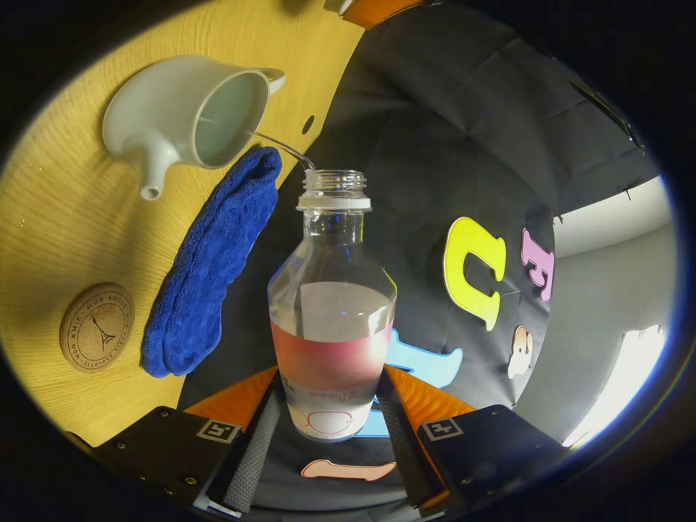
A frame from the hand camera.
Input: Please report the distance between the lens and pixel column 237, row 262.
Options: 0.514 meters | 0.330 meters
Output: 0.330 meters
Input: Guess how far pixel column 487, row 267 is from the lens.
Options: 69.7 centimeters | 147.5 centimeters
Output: 69.7 centimeters
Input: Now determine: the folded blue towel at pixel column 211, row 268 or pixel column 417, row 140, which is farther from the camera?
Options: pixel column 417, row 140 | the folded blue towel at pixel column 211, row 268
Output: pixel column 417, row 140
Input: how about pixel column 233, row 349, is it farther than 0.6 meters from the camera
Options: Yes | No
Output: No
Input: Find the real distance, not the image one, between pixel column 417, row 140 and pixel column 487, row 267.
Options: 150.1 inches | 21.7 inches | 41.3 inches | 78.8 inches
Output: 21.7 inches
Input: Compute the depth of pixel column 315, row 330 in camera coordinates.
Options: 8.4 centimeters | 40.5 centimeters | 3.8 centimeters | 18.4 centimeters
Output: 8.4 centimeters
